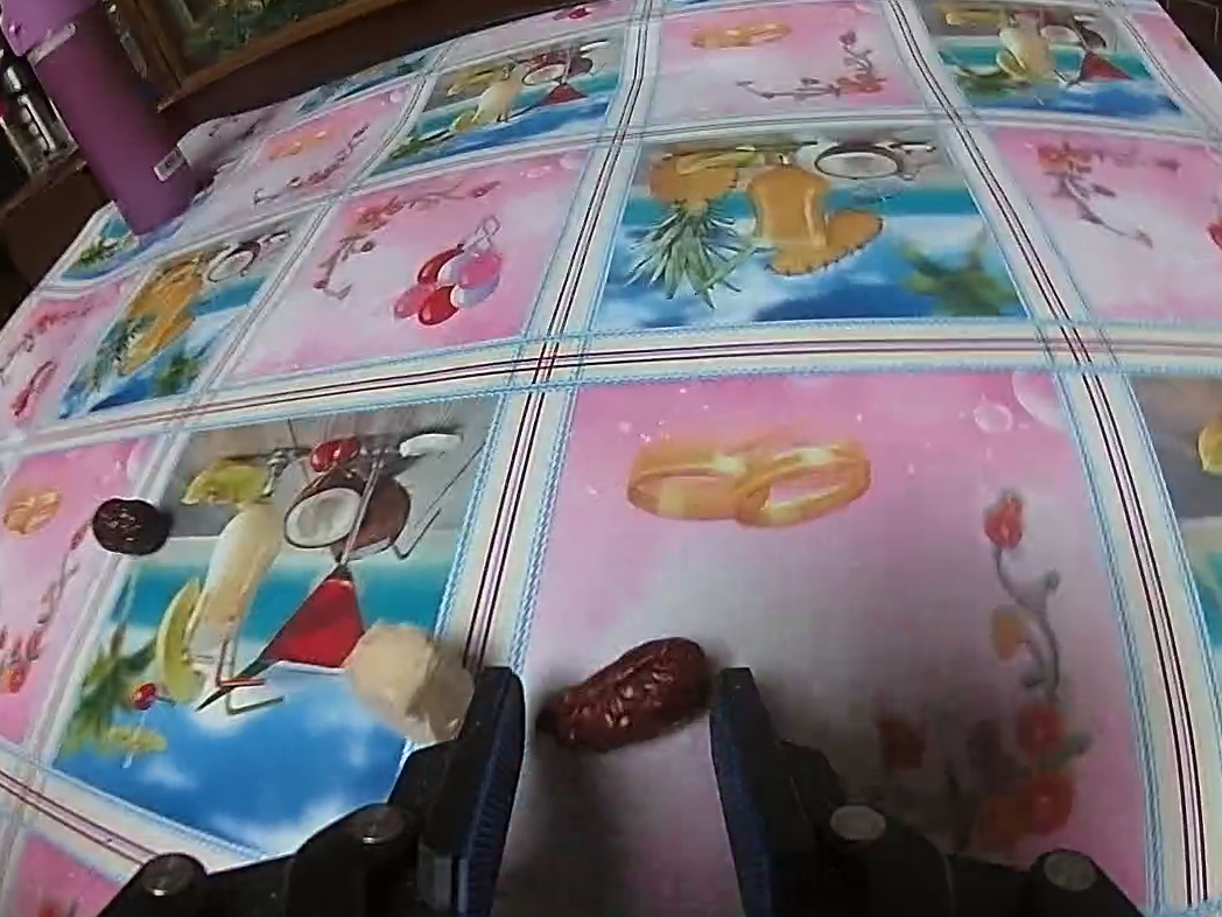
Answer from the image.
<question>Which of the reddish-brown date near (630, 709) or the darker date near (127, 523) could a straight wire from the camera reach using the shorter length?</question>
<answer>the reddish-brown date</answer>
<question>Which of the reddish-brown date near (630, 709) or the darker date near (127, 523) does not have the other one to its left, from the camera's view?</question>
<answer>the darker date</answer>
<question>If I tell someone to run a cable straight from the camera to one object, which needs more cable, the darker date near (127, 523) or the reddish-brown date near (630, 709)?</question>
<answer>the darker date</answer>
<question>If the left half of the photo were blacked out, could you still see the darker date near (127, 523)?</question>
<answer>no</answer>
